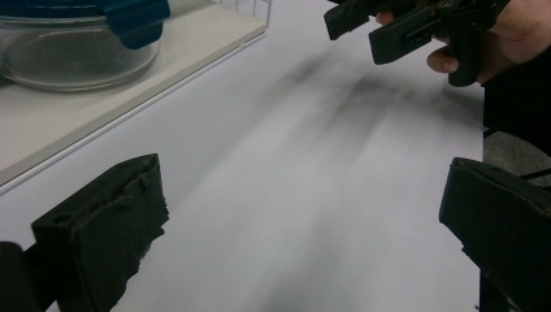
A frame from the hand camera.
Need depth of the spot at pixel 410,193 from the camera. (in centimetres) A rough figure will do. About 21 cm from the camera.
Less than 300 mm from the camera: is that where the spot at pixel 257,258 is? Yes.
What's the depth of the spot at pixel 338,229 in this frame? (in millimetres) 184 mm, roughly.
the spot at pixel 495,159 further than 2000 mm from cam No.
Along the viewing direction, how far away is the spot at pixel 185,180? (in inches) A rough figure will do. 8 in, roughly.
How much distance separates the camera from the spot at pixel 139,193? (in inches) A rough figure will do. I'd say 3 in.
